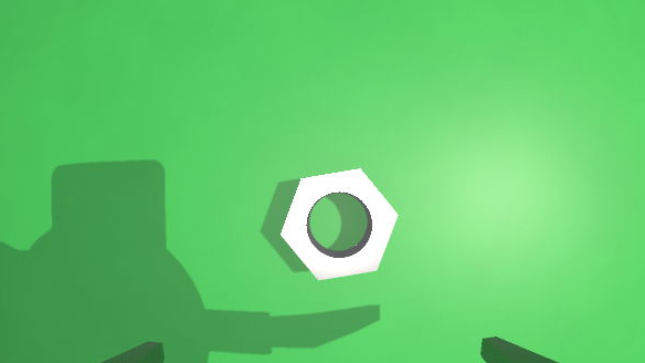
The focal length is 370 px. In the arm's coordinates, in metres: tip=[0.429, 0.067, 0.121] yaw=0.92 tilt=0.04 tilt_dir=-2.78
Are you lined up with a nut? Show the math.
Nut: pixel (339, 258)
Spot straight below the gripper: (326, 305)
Offset right in the image ≈ 0.006 m
Offset up in the image ≈ 0.023 m
Image right, in the arm's axes = (cos(yaw), sin(yaw)) = (cos(0.92), sin(0.92)) = (0.606, 0.796)
Image up, in the arm's axes = (-sin(yaw), cos(yaw)) = (-0.796, 0.606)
Move = offset right · image right + offset up · image up = 0.006 · (0.606, 0.796) + 0.023 · (-0.796, 0.606) = (-0.015, 0.019) m
New position = tip + move = (0.429, 0.067) + (-0.015, 0.019) = (0.414, 0.086) m
Length of the move = √((-0.015)² + 0.019²) = 0.024 m
Lined up (within 0.02 m)? 0.024 ≥ 0.02, so no
